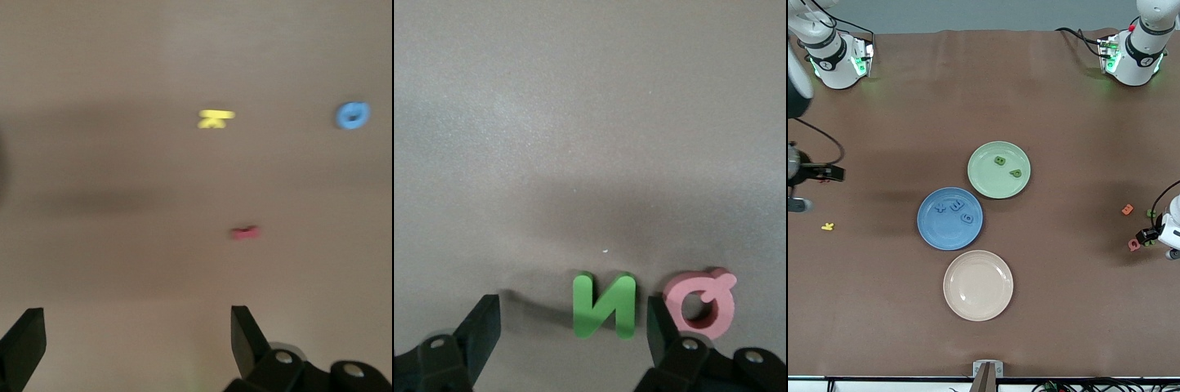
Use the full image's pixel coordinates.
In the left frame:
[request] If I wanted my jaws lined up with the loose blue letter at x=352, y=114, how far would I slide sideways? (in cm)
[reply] Something like 24.1 cm to the right.
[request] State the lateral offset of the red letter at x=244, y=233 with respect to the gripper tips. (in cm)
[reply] It comes to 13.0 cm to the right.
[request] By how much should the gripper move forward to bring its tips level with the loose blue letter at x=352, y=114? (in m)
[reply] Roughly 0.219 m ahead of the tips.
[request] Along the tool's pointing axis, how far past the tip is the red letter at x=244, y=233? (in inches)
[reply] 10.4 in along the approach axis.
